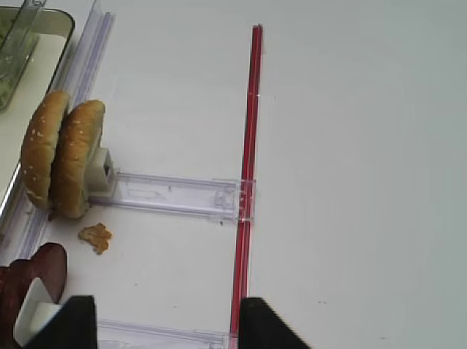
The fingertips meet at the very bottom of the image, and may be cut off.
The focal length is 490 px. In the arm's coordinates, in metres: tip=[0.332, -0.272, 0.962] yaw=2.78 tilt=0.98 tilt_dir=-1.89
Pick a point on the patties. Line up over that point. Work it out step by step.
Patties: pixel (16, 299)
Where the gripper would land: below the image
Error right in the image ≈ -0.099 m
Error up in the image ≈ 0.079 m
Image right, in the arm's axes = (cos(yaw), sin(yaw)) = (cos(2.78), sin(2.78)) = (-0.935, 0.354)
Image up, in the arm's axes = (-sin(yaw), cos(yaw)) = (-0.354, -0.935)
Move = error right × image right + error up × image up = -0.099 × (-0.935, 0.354) + 0.079 × (-0.354, -0.935) = (0.065, -0.109) m
Goal = tip + move = (0.332, -0.272) + (0.065, -0.109) = (0.397, -0.381) m
Length of the move = √(0.065² + (-0.109)²) = 0.127 m
Lined up before moving (within 0.02 m)? 0.127 ≥ 0.02, so no
